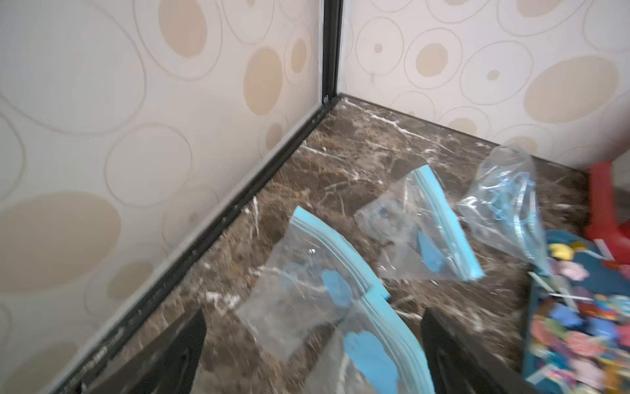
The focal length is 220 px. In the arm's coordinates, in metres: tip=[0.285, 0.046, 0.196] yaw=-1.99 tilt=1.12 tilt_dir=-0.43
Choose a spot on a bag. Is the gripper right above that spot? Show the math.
Bag: at (410, 218)
Spot straight below the gripper: (309, 355)
Error right in the image ≈ 0.144 m
Error up in the image ≈ 0.153 m
Image right, in the arm's axes = (cos(yaw), sin(yaw)) = (cos(-1.99), sin(-1.99)) = (-0.407, -0.913)
Image up, in the arm's axes = (-sin(yaw), cos(yaw)) = (0.913, -0.407)
Move = error right × image right + error up × image up = 0.144 × (-0.407, -0.913) + 0.153 × (0.913, -0.407) = (0.081, -0.194) m
New position = tip + move = (0.285, 0.046) + (0.081, -0.194) = (0.366, -0.148) m
Distance to move = √(0.081² + (-0.194)²) = 0.210 m
Lined up (within 0.02 m)? 0.210 ≥ 0.02, so no
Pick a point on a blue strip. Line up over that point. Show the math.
Blue strip: at (333, 238)
Spot straight below the gripper: (309, 355)
Error right in the image ≈ 0.028 m
Error up in the image ≈ 0.105 m
Image right, in the arm's axes = (cos(yaw), sin(yaw)) = (cos(-1.99), sin(-1.99)) = (-0.407, -0.913)
Image up, in the arm's axes = (-sin(yaw), cos(yaw)) = (0.913, -0.407)
Move = error right × image right + error up × image up = 0.028 × (-0.407, -0.913) + 0.105 × (0.913, -0.407) = (0.084, -0.068) m
New position = tip + move = (0.285, 0.046) + (0.084, -0.068) = (0.369, -0.022) m
Distance to move = √(0.084² + (-0.068)²) = 0.108 m
Lined up before moving (within 0.02 m)? 0.108 ≥ 0.02, so no
